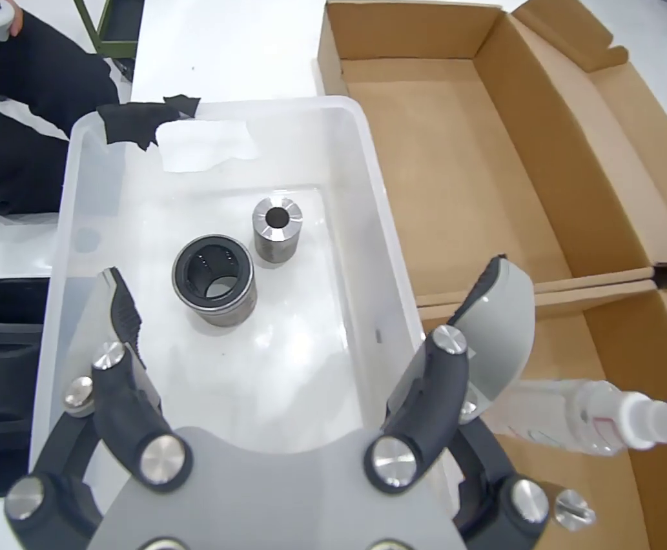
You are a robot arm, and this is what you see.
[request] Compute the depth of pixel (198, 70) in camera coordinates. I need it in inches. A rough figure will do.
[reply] 13 inches
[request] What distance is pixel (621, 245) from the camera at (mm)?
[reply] 266 millimeters
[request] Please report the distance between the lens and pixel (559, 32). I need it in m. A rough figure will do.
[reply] 0.36 meters
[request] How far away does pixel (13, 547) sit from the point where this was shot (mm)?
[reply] 326 millimeters
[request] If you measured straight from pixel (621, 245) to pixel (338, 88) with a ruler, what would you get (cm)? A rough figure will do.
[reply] 28 centimeters
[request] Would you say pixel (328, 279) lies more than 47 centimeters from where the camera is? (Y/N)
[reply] N
